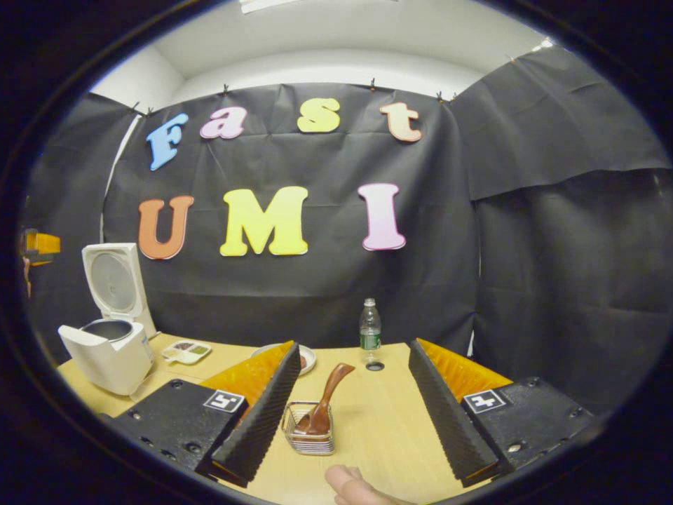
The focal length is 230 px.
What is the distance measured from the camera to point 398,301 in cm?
91.4

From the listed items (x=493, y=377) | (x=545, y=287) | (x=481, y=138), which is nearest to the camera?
(x=493, y=377)

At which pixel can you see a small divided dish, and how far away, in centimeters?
[184,351], 57.1 centimeters

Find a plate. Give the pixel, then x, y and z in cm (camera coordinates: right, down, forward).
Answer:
(308, 356), at (-9.3, 36.5, 63.0)

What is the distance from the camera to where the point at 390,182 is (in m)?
0.936

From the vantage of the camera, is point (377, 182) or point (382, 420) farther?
point (377, 182)

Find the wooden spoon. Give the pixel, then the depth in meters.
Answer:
(324,407), 0.281 meters

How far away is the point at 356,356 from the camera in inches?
25.64

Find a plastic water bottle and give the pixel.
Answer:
(369, 324)

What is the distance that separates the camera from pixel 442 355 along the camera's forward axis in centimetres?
11.4

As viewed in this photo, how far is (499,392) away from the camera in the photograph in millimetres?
57

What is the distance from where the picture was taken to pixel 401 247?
3.061ft

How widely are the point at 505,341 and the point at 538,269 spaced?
0.388 m

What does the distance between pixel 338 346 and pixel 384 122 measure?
121.7 centimetres

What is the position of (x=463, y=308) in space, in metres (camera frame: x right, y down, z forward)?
(0.601, 0.305, 0.920)

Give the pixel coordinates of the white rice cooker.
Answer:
(106, 354)

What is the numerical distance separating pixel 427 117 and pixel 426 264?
0.918m

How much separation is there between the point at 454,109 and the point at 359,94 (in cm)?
57.5

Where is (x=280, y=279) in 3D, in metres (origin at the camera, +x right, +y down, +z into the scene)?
(-0.223, 0.121, 0.875)

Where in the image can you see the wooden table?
(387,427)

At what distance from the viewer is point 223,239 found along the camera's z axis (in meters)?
0.859

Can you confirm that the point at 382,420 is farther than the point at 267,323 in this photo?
No

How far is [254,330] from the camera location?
2.768ft
